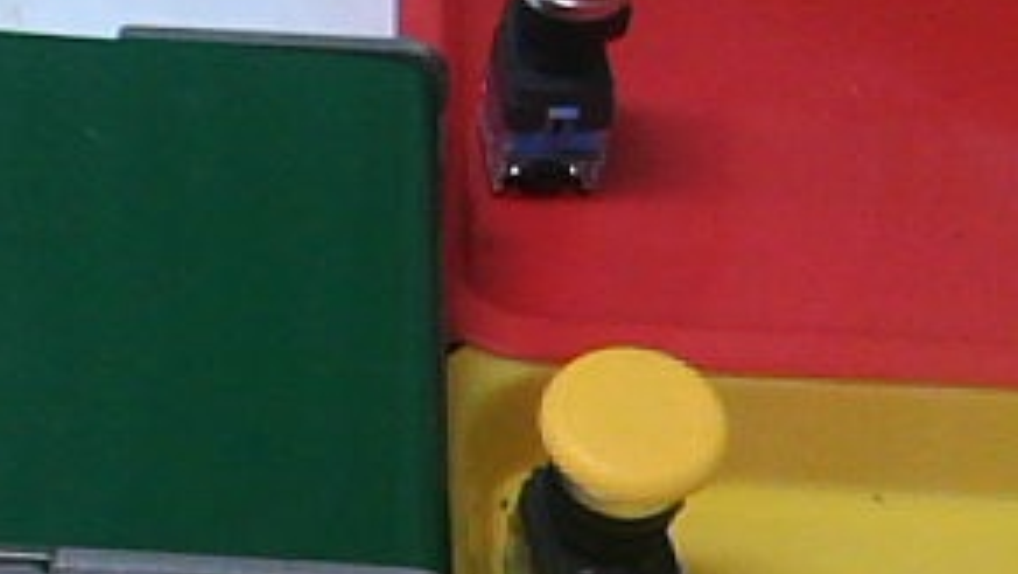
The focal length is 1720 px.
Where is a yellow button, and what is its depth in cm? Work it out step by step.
Pixel: (631, 421)
Edges: (582, 357), (685, 495)
Span in the image = sqrt((685 - 582)^2 + (495 - 357)^2) = 172 px
True span: about 3.6 cm
Depth = focal length * true span / span in the image = 1720 * 3.6 / 172 = 36.0 cm
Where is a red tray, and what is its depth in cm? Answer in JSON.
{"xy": [1005, 71], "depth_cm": 52.1}
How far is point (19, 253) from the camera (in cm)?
37.3
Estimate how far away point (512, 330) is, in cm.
41.6
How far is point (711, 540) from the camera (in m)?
0.42
